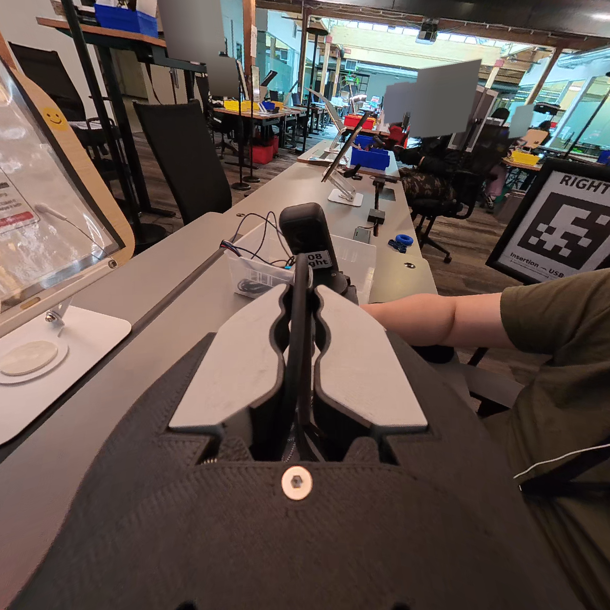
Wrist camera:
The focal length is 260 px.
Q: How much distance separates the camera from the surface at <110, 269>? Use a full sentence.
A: The distance between the lens and the surface at <110, 269> is 35.4 cm.
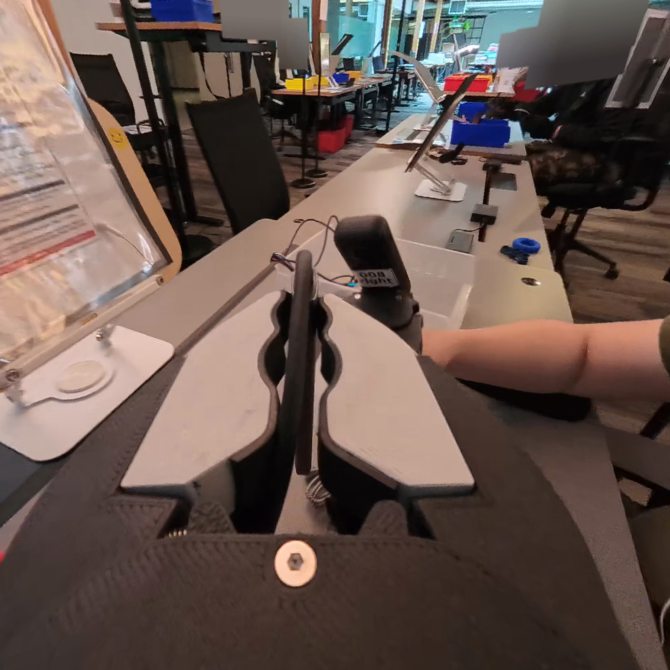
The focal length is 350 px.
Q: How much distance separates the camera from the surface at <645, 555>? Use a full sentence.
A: The distance between the lens and the surface at <645, 555> is 42.8 cm.
